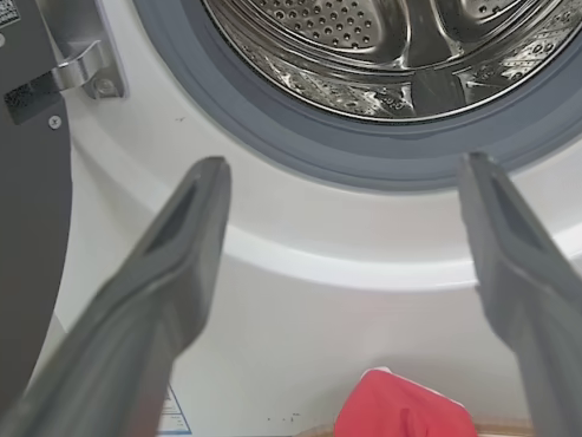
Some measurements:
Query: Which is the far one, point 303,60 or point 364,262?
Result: point 303,60
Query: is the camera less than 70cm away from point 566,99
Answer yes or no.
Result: Yes.
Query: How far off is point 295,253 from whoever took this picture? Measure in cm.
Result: 46.8
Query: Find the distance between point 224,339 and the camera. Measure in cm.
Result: 52.0
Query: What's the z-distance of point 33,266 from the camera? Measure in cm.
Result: 35.9
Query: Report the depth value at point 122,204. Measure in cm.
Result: 43.7
